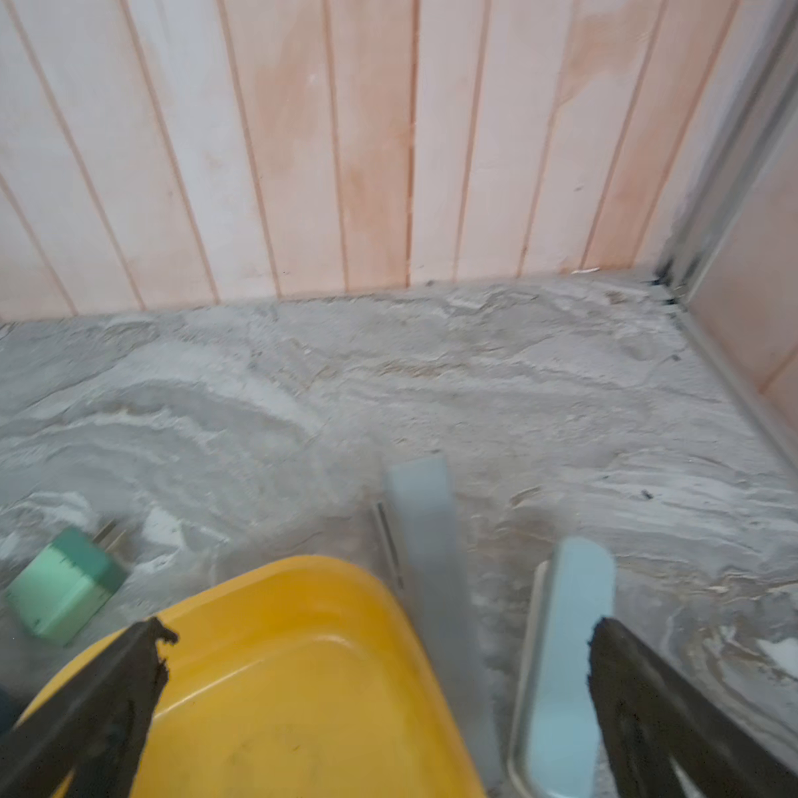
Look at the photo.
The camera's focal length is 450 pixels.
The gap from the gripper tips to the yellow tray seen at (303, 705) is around 17 cm.
